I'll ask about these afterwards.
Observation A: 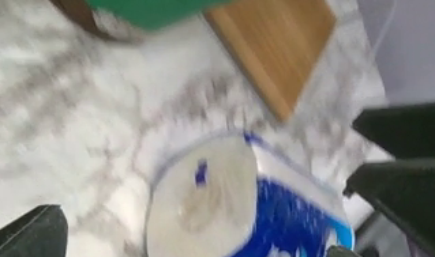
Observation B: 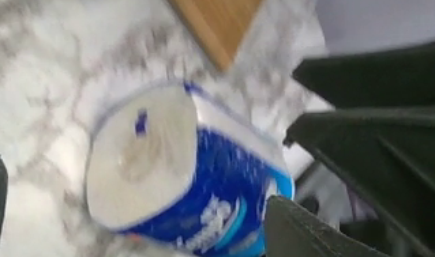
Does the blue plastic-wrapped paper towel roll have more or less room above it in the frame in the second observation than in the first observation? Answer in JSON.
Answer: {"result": "less"}
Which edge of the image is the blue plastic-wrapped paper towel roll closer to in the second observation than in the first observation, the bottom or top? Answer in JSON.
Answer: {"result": "top"}
